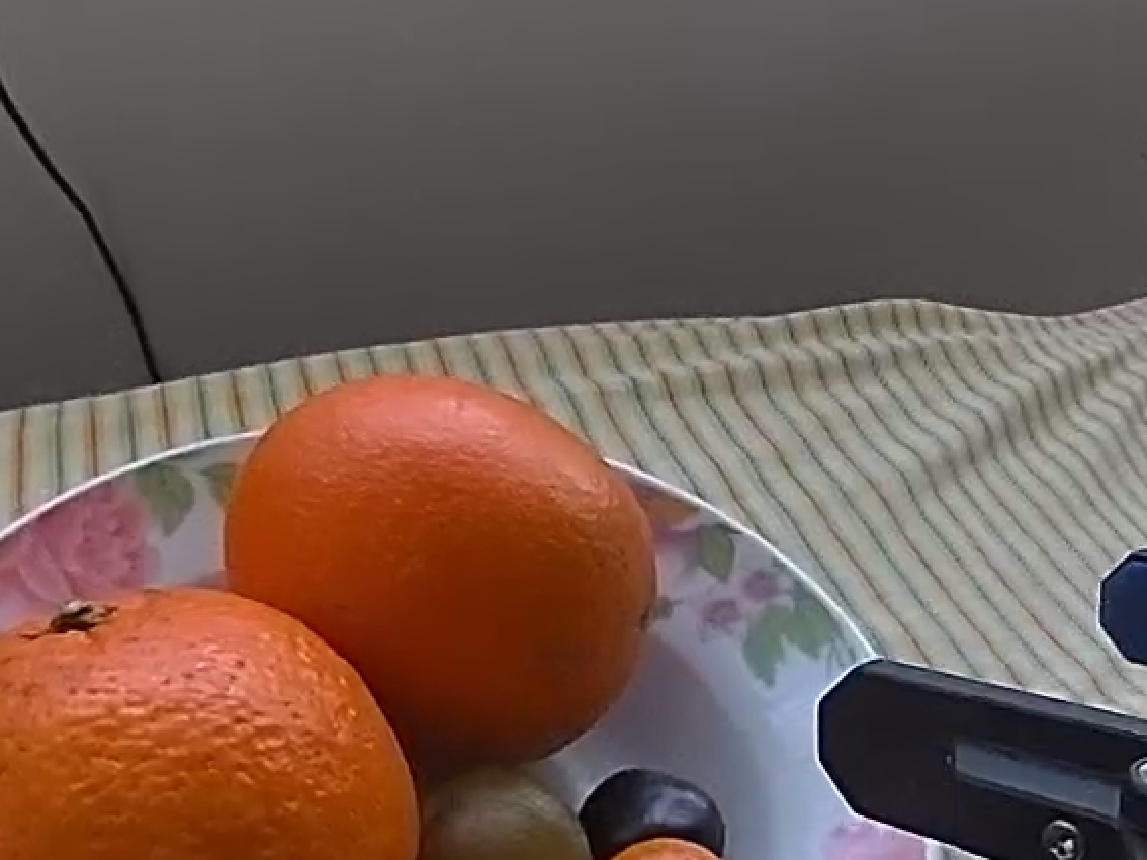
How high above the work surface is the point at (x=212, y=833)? approximately 6.0 cm
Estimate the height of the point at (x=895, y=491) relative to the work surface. approximately 0.0 cm
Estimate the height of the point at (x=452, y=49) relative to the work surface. approximately 4.2 cm
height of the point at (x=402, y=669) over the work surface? approximately 4.1 cm
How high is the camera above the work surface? approximately 17.3 cm
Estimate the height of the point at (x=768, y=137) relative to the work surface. approximately 0.0 cm
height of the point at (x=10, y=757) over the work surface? approximately 6.5 cm
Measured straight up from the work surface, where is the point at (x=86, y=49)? approximately 5.4 cm
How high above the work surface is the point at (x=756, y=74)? approximately 3.1 cm
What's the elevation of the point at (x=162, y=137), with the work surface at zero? approximately 1.7 cm
